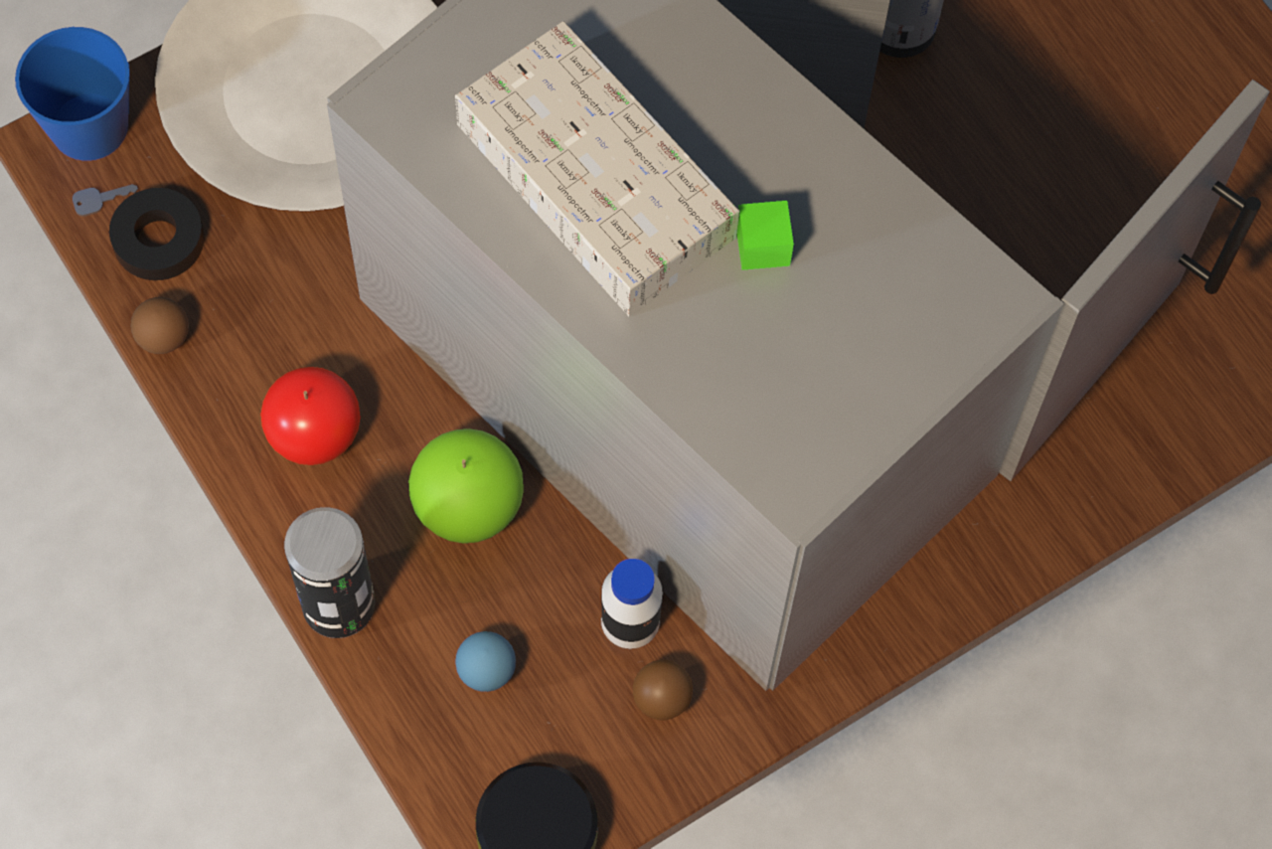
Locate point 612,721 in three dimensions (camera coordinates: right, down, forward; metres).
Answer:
(-0.017, 0.213, 1.934)

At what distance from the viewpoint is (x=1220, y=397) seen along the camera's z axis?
2.042 meters

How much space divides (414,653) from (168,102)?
1.594 feet

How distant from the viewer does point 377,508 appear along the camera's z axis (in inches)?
78.50

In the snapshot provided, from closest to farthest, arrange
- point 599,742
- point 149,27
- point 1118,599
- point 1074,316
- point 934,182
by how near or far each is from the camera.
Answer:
point 1074,316, point 599,742, point 934,182, point 1118,599, point 149,27

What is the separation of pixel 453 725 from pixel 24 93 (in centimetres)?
58.2

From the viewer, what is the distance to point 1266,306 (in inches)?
81.59

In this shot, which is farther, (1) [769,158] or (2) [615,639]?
(2) [615,639]

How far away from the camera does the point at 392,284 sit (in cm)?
196.4

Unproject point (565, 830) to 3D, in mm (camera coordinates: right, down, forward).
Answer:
(-48, 281, 1867)

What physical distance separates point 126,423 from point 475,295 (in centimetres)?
109.6

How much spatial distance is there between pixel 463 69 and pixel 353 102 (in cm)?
7.7

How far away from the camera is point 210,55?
2.129 m

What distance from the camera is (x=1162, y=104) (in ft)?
7.019

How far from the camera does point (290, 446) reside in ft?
6.430

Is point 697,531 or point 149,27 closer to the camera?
point 697,531

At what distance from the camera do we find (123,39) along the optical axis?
3009 mm

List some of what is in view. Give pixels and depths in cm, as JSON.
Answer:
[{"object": "key", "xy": [96, 199], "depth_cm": 208.5}, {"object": "ball", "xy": [159, 325], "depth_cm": 200.3}]
